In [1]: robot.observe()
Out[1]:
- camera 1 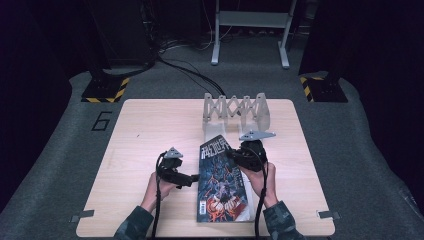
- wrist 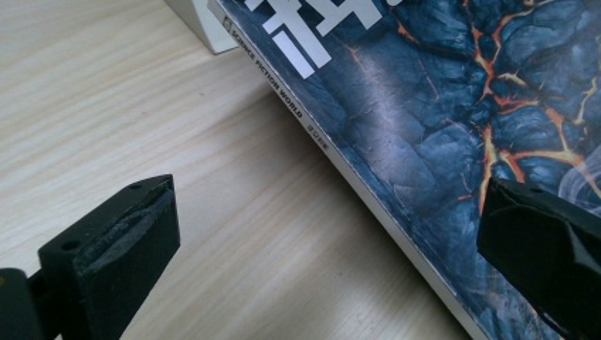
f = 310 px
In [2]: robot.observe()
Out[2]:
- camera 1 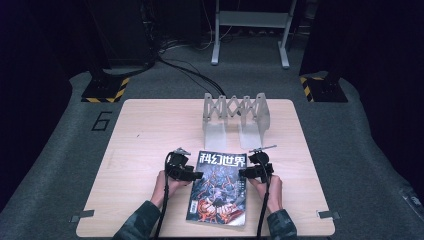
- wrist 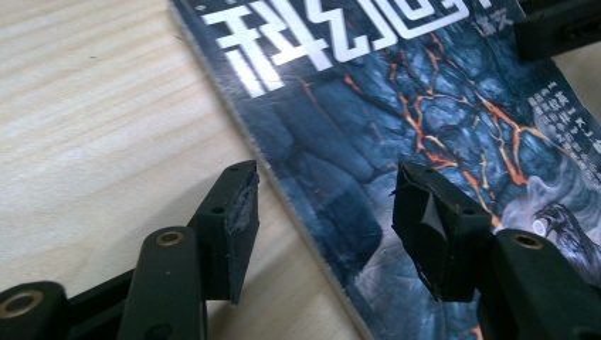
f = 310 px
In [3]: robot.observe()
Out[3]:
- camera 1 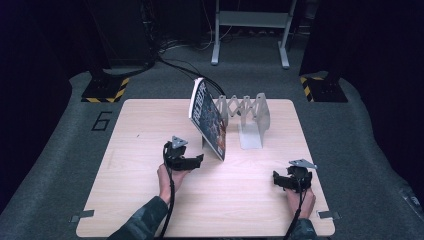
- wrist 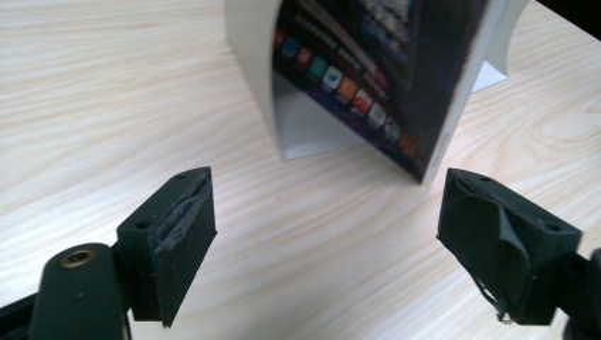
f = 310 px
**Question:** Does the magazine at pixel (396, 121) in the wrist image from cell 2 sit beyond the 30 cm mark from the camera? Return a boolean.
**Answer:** false

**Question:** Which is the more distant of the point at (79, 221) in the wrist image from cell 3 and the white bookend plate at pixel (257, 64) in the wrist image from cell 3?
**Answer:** I think the white bookend plate at pixel (257, 64) in the wrist image from cell 3.

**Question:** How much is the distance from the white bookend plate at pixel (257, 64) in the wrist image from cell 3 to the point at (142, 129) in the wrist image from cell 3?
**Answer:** Looks like 9 cm.

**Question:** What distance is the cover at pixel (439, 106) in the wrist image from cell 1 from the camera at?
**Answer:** Somewhere near 13 cm.

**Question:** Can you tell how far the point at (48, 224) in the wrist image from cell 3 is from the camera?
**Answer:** Looks like 16 cm.

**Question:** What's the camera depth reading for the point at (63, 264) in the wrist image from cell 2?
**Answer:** About 9 cm from the camera.

